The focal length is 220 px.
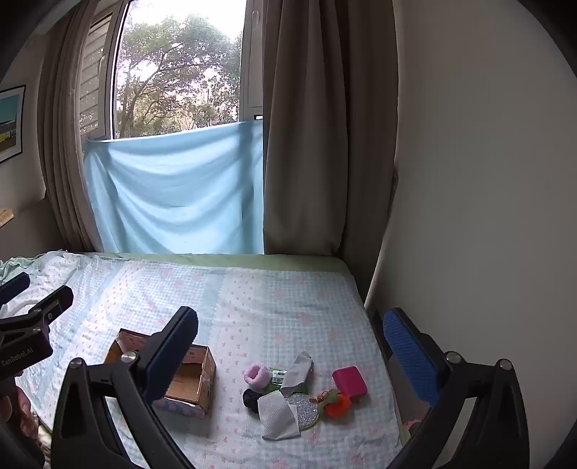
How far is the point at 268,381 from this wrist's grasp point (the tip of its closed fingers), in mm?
493

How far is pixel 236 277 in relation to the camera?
90.6 cm

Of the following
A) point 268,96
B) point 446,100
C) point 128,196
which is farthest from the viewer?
point 128,196

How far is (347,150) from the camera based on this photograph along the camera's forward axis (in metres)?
0.83

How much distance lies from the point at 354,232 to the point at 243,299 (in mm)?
568

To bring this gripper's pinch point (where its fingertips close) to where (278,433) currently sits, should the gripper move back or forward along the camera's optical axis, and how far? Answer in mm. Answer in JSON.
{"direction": "forward", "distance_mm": 256}

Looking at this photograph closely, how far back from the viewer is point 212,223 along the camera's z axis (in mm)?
1213

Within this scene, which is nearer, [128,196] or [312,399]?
[312,399]

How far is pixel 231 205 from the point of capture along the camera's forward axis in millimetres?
1170

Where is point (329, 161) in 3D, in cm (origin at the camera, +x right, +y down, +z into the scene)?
(15.5, -33.7, 82.1)

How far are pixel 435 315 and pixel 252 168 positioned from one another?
1032 millimetres

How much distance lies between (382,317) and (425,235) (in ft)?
1.52

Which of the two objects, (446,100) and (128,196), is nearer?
(446,100)

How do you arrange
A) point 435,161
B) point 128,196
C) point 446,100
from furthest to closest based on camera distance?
point 128,196 → point 435,161 → point 446,100

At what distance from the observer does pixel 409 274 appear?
73.4 centimetres

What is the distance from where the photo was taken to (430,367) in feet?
0.21

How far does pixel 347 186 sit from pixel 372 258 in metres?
0.36

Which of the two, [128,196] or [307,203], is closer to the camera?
[307,203]

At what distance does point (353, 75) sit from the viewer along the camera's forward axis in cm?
66.1

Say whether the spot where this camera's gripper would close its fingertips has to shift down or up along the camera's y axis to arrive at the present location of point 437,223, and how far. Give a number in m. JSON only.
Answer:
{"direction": "up", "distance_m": 0.111}

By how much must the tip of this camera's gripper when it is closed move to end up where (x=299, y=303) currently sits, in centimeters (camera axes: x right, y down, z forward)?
(3.6, 16.9, 66.4)

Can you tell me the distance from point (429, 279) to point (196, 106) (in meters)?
1.30

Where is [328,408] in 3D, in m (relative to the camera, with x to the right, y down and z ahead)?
(0.093, 0.387, 0.421)

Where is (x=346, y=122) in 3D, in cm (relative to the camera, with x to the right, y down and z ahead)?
(22.9, -50.2, 77.1)

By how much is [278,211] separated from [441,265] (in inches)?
27.22

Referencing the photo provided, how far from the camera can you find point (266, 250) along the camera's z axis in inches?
44.09

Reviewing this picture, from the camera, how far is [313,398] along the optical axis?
46.8 centimetres
